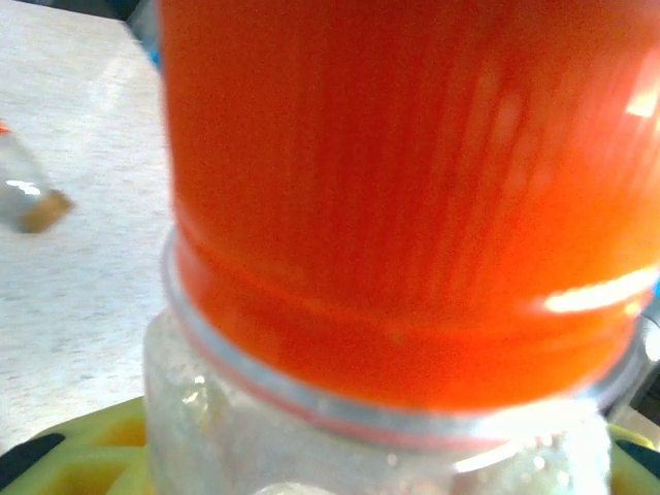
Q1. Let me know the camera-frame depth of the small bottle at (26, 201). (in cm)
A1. 33.1 centimetres

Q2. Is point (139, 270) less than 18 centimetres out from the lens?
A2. No

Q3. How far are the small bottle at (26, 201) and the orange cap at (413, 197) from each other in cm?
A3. 34.2 centimetres

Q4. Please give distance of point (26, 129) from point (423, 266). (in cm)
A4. 44.4 centimetres

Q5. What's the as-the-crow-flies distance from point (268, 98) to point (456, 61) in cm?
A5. 6.3 centimetres

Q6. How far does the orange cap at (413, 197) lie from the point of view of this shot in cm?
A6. 13.8 centimetres

